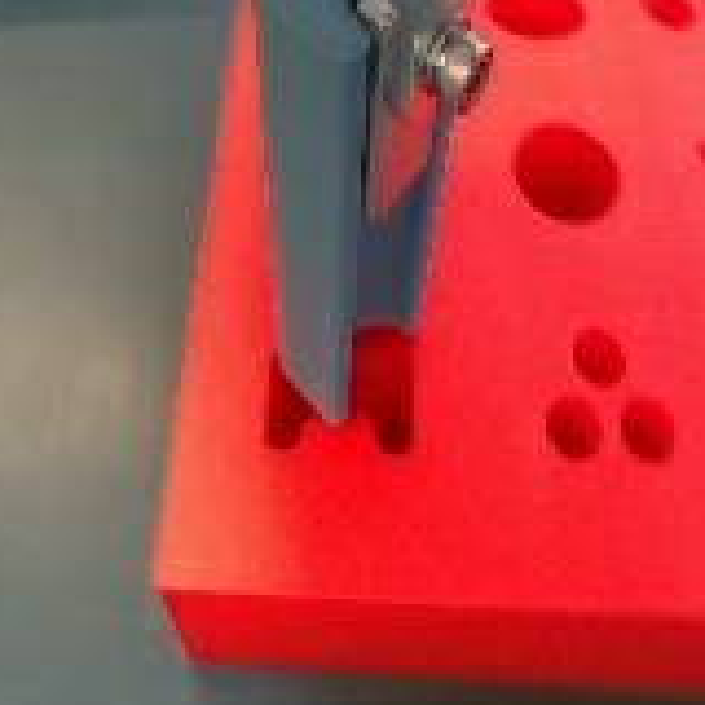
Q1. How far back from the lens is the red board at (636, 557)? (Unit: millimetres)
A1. 180 mm

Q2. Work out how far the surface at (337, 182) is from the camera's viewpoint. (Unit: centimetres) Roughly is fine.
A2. 14 cm

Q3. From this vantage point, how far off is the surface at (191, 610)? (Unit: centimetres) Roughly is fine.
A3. 19 cm

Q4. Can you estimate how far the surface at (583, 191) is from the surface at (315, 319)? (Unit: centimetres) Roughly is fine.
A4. 13 cm

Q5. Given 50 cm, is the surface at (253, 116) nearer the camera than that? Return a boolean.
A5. True

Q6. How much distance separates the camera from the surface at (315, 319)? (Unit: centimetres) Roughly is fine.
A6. 17 cm

